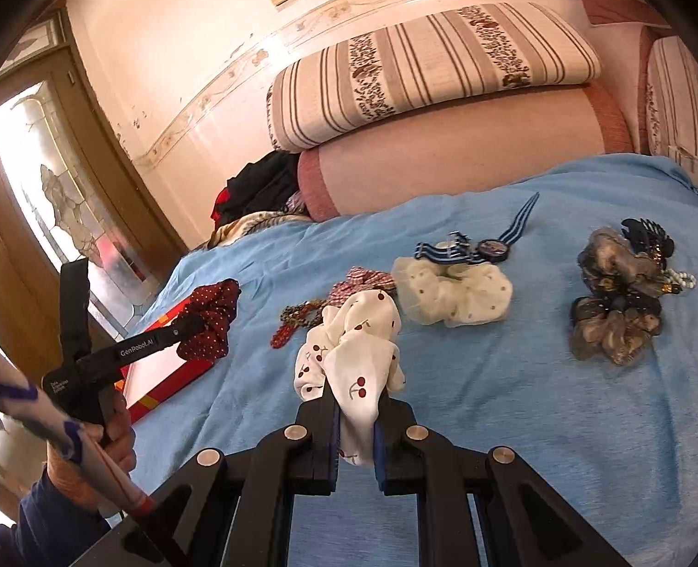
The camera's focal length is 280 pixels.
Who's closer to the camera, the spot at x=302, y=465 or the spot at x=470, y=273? The spot at x=302, y=465 is the nearer one.
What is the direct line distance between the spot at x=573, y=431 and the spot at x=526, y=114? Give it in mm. roughly 537 mm
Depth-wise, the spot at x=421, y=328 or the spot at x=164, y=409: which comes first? The spot at x=421, y=328 is nearer the lens.
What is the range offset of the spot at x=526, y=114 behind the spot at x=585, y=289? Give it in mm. It's 183 mm farther away.
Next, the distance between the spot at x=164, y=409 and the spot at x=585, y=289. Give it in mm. That's roughly 564 mm.
